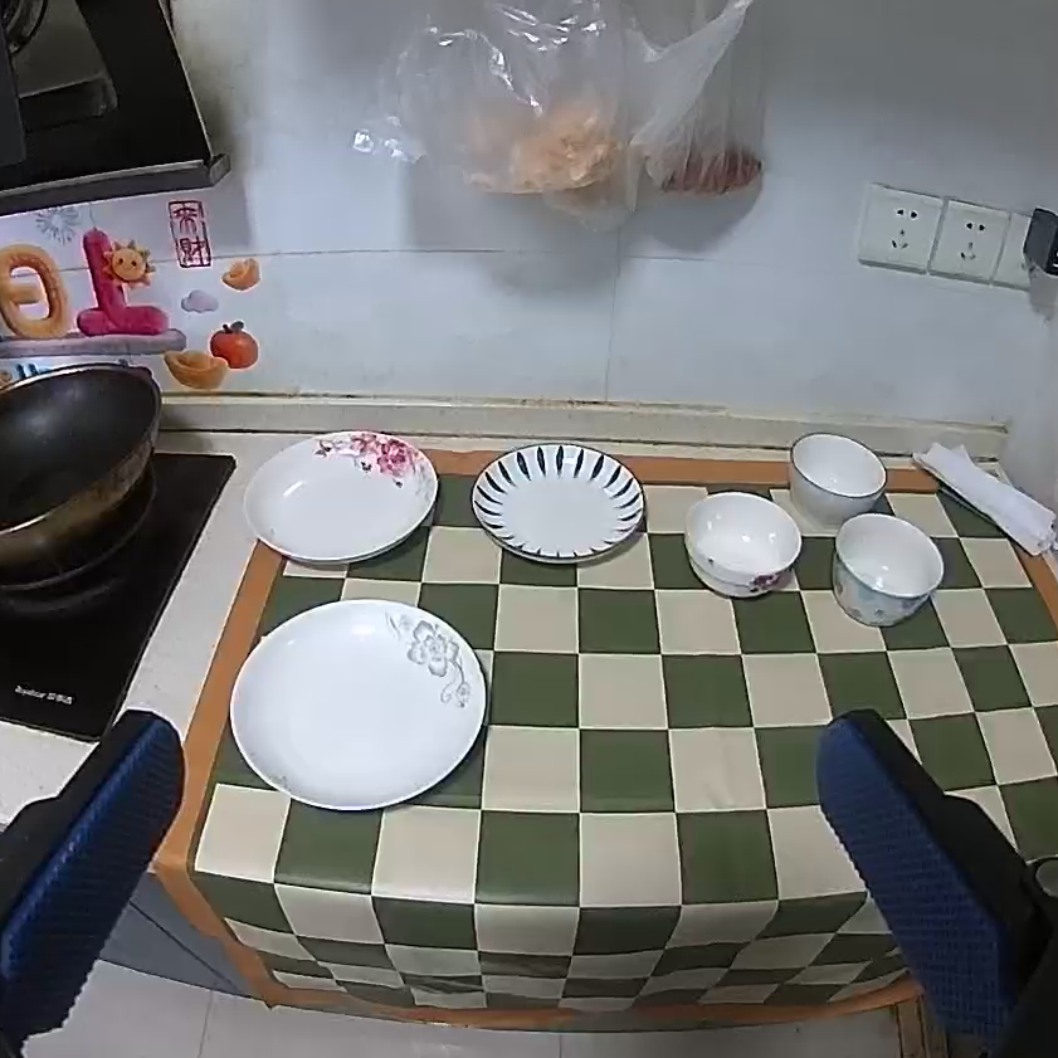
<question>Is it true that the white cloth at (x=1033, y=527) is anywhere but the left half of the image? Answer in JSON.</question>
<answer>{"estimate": "yes"}</answer>
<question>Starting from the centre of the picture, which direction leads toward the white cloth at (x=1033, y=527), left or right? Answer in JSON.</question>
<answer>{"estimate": "right"}</answer>
